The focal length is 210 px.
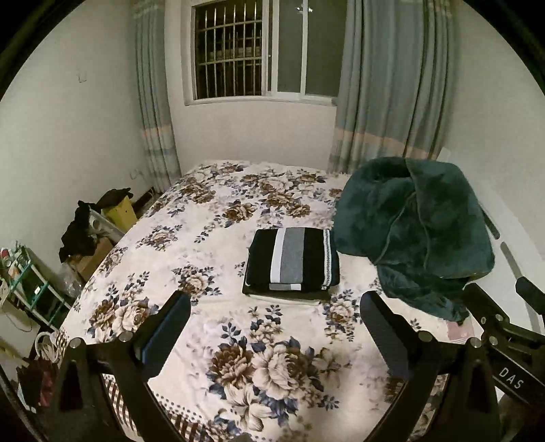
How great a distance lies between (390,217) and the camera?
36.54 inches

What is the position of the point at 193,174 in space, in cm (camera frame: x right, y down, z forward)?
(-61.2, -48.2, 152.6)

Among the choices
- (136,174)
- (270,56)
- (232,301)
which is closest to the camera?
(232,301)

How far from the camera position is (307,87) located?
1.42 m

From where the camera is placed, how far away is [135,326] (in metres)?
0.64

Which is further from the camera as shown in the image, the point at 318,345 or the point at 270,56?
the point at 270,56

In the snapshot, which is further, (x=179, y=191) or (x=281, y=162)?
(x=281, y=162)

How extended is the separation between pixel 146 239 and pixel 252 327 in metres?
0.74

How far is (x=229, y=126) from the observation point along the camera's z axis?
1715 millimetres

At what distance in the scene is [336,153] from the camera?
4.973 ft

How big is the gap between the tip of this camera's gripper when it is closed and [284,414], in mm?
606

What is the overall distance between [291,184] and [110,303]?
124.6 cm

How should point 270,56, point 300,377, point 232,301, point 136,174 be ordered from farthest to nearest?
point 136,174 > point 270,56 > point 232,301 > point 300,377

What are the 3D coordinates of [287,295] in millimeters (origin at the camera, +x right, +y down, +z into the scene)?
(56, 214, 737)

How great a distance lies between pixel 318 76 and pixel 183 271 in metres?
1.71

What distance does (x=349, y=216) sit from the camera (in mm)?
965

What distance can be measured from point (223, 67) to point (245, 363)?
2281 mm

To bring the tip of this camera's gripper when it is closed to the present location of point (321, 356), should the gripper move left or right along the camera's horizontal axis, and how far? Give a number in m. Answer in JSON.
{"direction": "right", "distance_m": 0.166}

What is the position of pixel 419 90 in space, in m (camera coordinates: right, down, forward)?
(1.099, -1.088, 0.992)

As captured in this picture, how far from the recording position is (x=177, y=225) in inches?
42.33

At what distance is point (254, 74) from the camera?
1509 millimetres

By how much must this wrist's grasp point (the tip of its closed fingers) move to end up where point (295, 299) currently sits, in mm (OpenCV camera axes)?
(91, 204, 631)

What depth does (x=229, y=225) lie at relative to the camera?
42.13 inches

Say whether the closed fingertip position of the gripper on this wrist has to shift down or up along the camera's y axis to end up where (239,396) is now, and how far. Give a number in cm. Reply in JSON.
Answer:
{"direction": "down", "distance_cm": 46.0}

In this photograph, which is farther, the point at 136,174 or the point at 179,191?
the point at 136,174

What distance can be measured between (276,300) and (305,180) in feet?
2.94

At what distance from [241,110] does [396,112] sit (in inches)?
50.81
